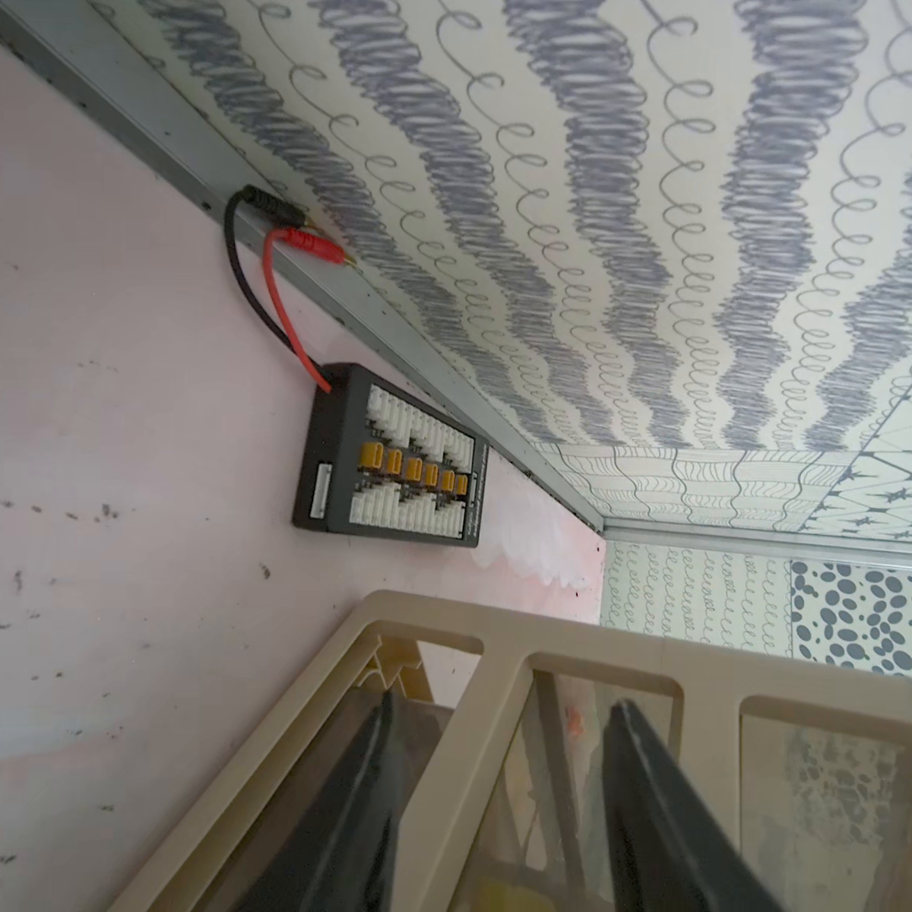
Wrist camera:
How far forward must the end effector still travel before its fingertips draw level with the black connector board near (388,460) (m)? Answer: 0.146 meters
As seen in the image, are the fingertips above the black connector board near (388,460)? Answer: no
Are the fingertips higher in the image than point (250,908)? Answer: yes
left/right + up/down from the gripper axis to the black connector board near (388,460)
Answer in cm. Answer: 5.3 centimeters to the left / 2.5 centimeters down
